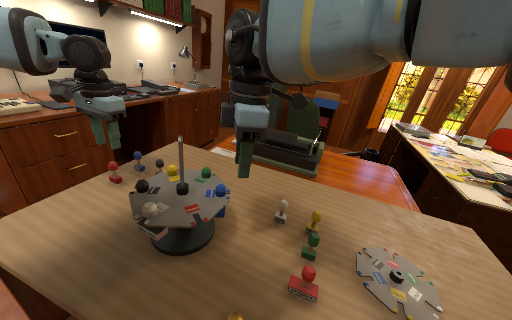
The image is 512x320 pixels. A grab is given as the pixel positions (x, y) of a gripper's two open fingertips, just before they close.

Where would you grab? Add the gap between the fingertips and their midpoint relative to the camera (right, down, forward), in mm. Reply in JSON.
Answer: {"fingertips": [[126, 164], [149, 158]], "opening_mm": 67, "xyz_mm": [-374, 4, 636]}

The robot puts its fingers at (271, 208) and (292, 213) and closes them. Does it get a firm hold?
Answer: Yes

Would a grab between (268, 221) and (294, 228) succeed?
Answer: No

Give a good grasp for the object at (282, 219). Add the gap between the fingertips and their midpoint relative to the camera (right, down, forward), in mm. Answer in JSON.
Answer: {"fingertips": [[270, 205], [293, 217]], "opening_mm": 66, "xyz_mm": [67, 132, 513]}

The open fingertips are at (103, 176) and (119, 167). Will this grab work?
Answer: Yes

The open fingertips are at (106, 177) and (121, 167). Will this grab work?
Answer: Yes

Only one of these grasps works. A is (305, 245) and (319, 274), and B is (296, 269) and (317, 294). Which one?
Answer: B

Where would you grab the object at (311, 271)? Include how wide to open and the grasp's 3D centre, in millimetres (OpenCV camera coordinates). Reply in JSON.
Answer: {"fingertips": [[294, 274], [318, 288]], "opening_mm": 44, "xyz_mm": [89, 216, 354]}

